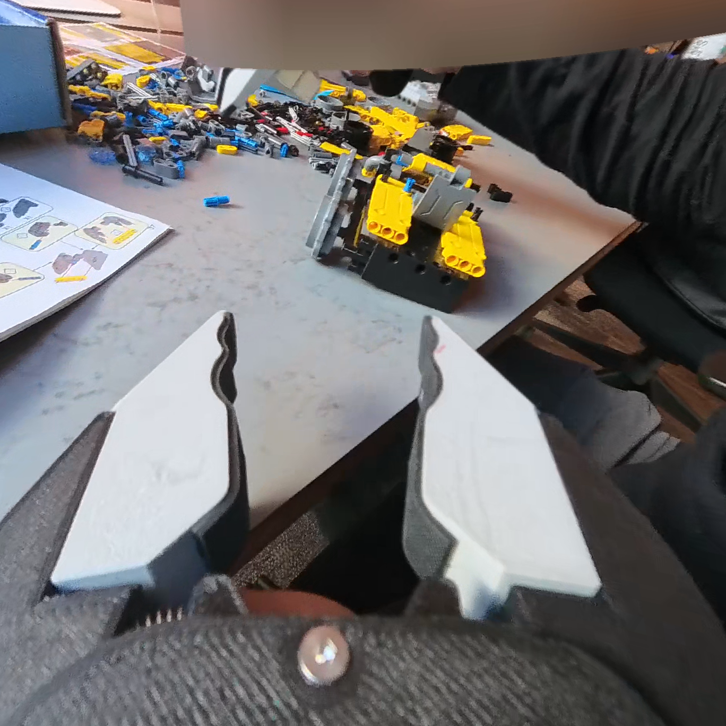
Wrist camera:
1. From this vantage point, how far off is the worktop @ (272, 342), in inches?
7.7
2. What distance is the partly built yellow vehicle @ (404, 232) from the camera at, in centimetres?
23.4
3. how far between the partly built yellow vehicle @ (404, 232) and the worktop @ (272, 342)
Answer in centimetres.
9.7
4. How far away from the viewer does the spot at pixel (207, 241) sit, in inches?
9.3
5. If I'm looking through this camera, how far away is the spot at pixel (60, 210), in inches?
8.3
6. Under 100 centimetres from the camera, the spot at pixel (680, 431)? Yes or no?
no
